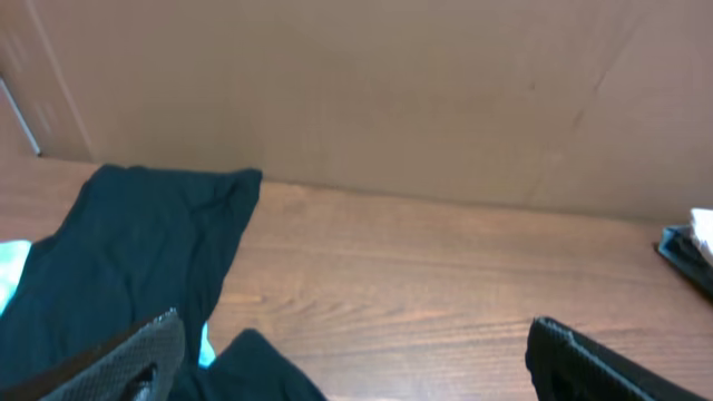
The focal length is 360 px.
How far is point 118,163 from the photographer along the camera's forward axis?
66.0 centimetres

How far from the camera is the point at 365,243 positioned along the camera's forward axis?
1.868 ft

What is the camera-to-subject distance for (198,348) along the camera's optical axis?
385 mm

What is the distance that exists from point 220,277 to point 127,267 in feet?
0.348

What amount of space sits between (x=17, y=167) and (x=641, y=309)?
1013 millimetres

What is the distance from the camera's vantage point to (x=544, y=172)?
2.127 ft

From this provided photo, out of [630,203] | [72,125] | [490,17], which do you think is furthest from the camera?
[630,203]

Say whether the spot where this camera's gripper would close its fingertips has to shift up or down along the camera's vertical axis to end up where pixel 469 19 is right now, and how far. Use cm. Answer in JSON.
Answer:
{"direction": "up", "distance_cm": 27.3}

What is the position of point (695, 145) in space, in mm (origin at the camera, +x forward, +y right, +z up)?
(611, 576, 96)

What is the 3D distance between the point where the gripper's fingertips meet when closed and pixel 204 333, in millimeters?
378

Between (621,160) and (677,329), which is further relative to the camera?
(621,160)

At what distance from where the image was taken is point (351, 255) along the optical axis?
54.5 cm

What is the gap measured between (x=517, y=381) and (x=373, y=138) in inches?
15.69

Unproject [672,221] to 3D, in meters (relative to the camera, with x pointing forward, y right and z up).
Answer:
(0.736, 0.647, -0.040)

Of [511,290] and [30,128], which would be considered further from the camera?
[30,128]

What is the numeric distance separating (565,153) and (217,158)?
608 mm

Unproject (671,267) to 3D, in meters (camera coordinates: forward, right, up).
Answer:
(0.622, 0.544, -0.115)

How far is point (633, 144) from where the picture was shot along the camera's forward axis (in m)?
0.608

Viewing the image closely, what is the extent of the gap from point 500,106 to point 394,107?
0.164 m

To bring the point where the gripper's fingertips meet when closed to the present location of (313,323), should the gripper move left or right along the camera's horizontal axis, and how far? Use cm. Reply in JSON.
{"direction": "left", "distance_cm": 5.4}

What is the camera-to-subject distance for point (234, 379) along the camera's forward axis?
14.05 inches

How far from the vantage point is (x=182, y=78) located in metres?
0.545

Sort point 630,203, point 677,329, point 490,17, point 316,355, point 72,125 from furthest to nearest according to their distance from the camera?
1. point 630,203
2. point 72,125
3. point 677,329
4. point 490,17
5. point 316,355

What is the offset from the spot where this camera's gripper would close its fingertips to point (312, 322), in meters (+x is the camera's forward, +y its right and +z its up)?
(0.349, -0.055, -0.115)

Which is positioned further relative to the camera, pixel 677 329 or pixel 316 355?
pixel 677 329

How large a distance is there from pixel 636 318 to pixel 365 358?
408 millimetres

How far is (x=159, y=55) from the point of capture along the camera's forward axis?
52.1cm
